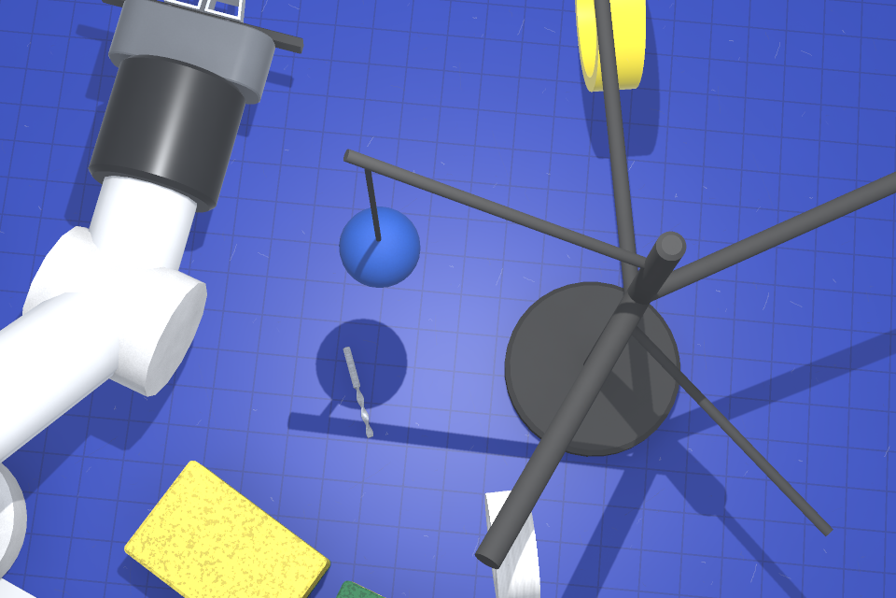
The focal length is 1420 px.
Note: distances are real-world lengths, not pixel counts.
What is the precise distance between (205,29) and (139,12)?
0.126 feet

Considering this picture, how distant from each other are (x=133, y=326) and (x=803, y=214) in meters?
0.349

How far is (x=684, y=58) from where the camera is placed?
0.923 m

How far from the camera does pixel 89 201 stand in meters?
0.900

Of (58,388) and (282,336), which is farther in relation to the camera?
(282,336)

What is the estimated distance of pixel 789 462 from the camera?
86.8 centimetres

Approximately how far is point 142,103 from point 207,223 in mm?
137

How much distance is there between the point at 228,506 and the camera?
0.822m

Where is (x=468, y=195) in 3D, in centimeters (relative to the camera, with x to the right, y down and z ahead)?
(0.8, -4.2, 57.6)

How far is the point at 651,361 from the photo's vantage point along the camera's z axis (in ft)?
2.843

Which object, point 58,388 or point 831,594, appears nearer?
point 58,388

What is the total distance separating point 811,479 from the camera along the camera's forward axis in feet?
2.841

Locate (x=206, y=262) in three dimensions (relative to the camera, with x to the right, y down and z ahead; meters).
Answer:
(-0.151, -0.023, 0.892)

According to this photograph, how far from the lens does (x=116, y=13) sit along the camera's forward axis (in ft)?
3.041

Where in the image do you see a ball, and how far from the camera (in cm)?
(382, 254), 67.6 cm

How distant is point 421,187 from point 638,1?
0.689 ft

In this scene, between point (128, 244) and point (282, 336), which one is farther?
point (282, 336)

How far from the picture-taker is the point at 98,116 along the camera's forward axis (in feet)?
2.992
